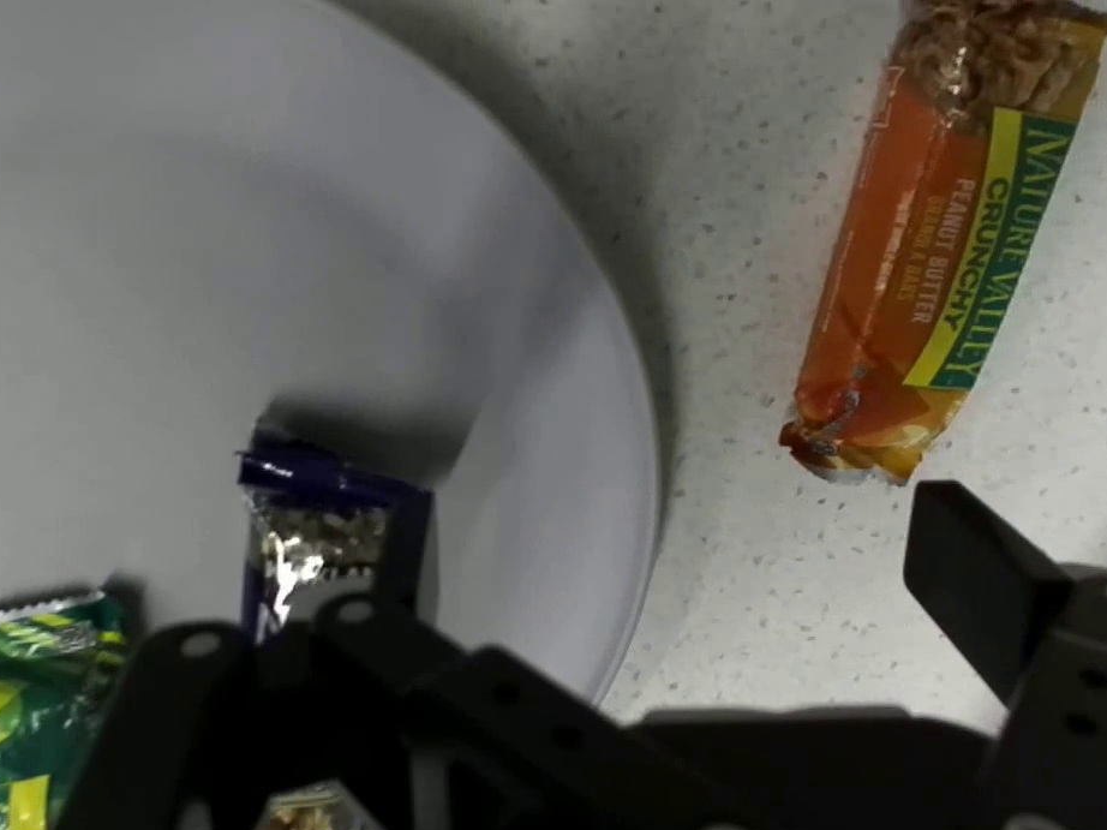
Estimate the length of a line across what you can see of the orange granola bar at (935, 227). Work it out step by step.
Physical span ≈ 4.5 cm
Edge pixels: (851, 189), (1021, 267)
Span in pixels = sqrt((1021 - 851)^2 + (267 - 189)^2) = 187 px
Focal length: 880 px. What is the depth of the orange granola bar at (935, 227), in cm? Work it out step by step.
Depth = focal length * physical span / span in pixels = 880 * 4.5 / 187 = 21.2 cm
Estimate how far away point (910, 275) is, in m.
0.208
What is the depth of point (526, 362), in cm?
21.3
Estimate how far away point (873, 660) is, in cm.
29.0
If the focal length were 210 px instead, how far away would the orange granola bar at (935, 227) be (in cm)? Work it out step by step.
Depth = focal length * physical span / span in pixels = 210 * 4.5 / 187 = 5.1 cm
